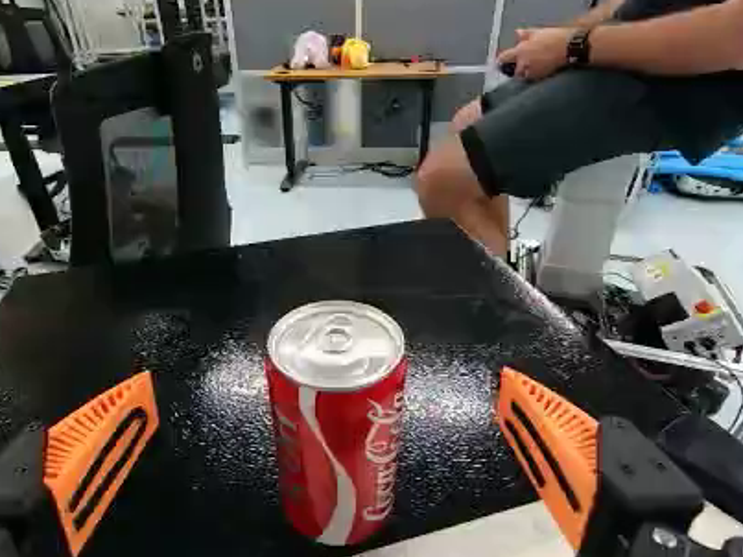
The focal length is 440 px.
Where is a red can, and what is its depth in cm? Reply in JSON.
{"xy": [334, 351], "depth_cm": 16.8}
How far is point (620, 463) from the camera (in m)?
0.12
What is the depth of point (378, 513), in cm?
20.0
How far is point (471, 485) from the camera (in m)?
0.23
